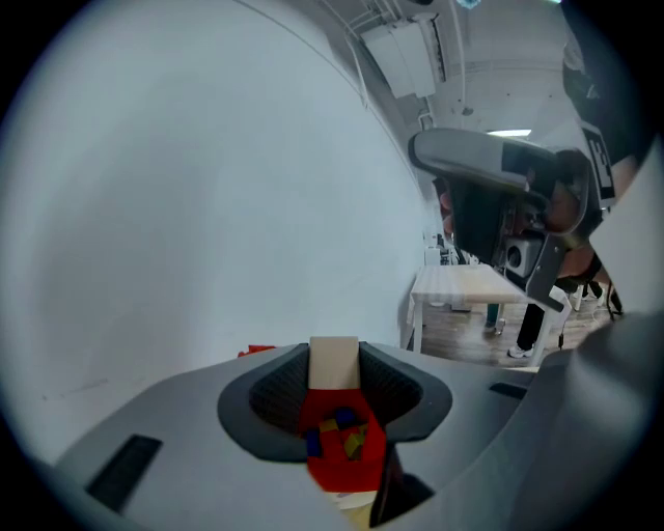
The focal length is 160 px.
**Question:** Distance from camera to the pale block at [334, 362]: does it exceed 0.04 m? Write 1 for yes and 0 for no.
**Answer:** 1

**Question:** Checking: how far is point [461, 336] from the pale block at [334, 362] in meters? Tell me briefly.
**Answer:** Roughly 2.06 m in a straight line.

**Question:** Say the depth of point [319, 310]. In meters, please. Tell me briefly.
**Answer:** 0.41 m from the camera.

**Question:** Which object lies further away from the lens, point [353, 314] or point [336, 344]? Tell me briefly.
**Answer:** I think point [353, 314].

